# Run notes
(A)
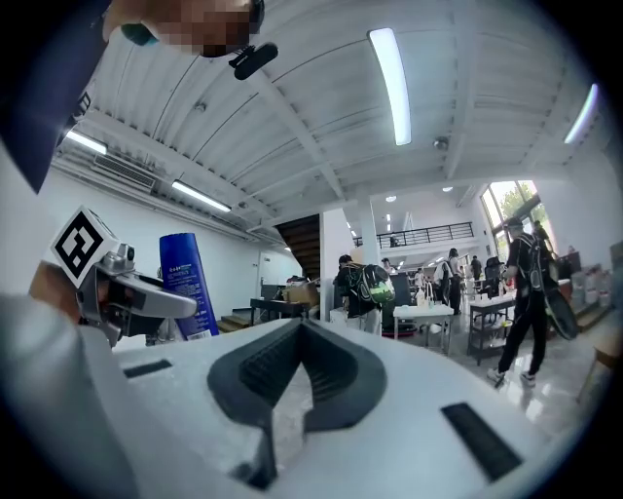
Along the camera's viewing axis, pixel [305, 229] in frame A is 386 cm out.
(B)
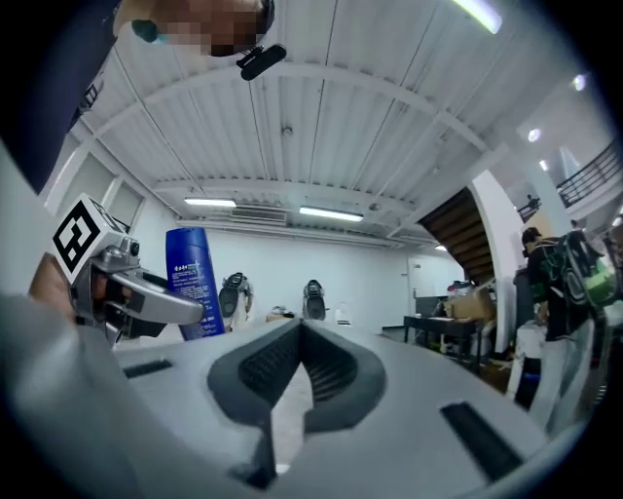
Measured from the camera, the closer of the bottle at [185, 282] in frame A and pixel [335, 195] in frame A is the bottle at [185, 282] in frame A.
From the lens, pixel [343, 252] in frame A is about 395 cm away.
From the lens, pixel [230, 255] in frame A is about 411 cm away.
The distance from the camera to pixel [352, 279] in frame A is 151 cm.
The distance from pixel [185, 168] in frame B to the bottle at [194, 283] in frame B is 282 cm.
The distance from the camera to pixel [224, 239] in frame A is 399 cm.
